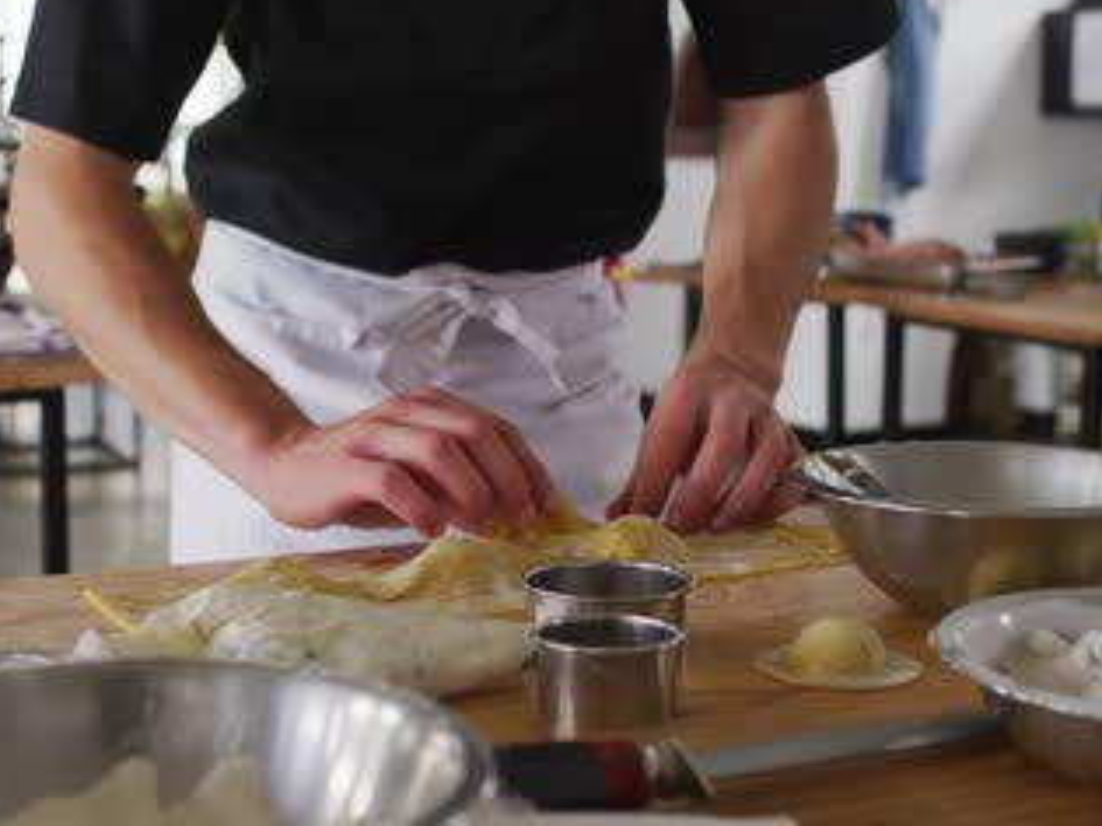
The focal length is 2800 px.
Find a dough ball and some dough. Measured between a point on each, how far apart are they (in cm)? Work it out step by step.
Dough ball: at (837, 659), depth ~ 149.4 cm
Dough: at (557, 540), depth ~ 175.0 cm
Difference in the image plane ~ 14.4 cm
Depth difference = 175.0 - 149.4 = 25.6 cm
Distance = sqrt(difference in the image plane**2 + depth difference**2) = sqrt(14.4**2 + 25.6**2) = 29.4 cm
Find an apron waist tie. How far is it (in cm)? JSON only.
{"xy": [442, 334], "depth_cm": 202.8}
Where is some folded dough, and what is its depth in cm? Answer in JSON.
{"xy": [330, 638], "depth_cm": 145.2}
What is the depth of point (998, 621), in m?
1.416
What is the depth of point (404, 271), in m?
2.027
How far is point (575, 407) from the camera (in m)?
2.072
